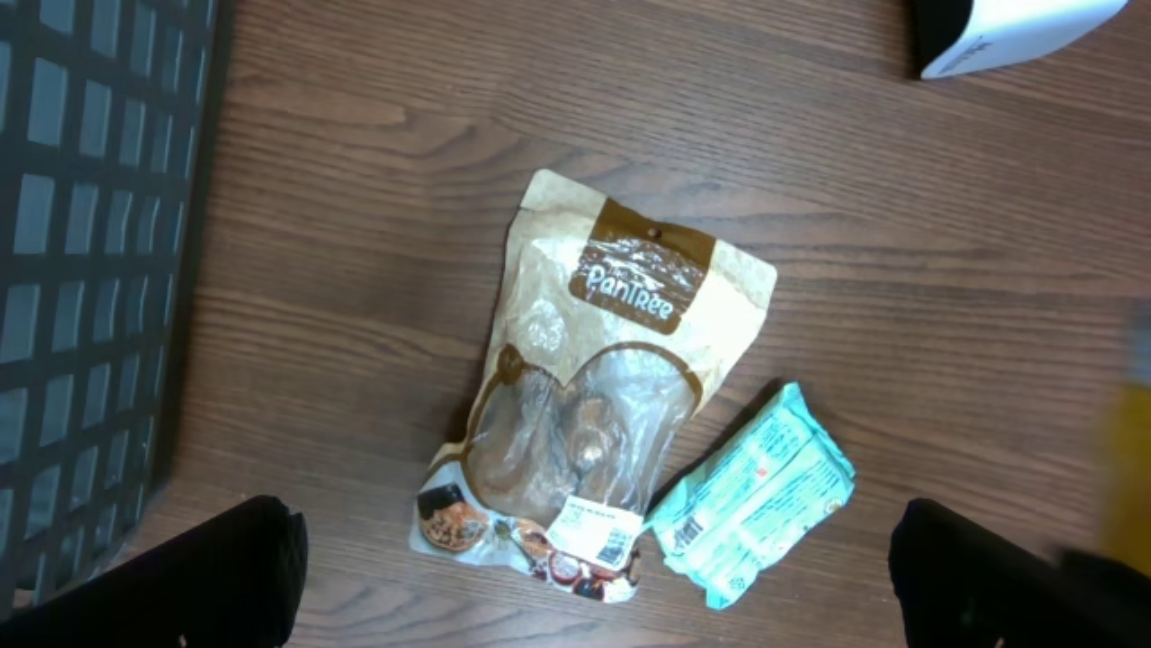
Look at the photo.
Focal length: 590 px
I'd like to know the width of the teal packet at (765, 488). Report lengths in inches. 3.0
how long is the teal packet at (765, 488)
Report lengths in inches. 4.8
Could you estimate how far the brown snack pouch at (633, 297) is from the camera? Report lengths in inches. 13.1
